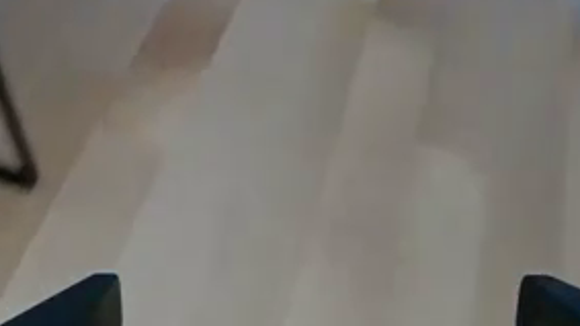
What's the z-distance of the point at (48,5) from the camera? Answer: It's 44.6 cm away.
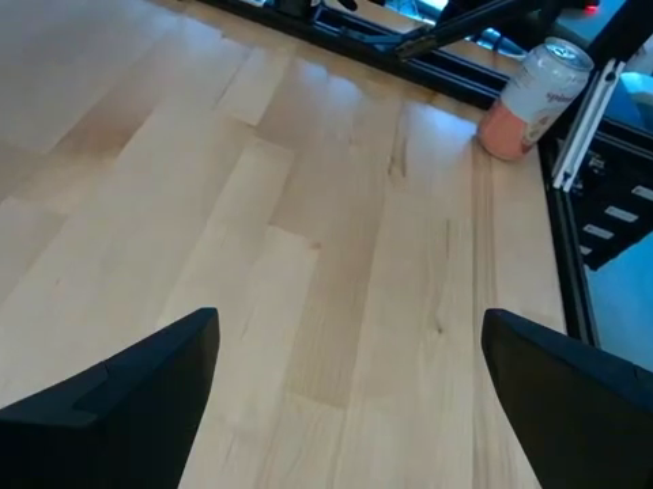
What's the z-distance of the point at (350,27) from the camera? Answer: It's 58.4 cm away.
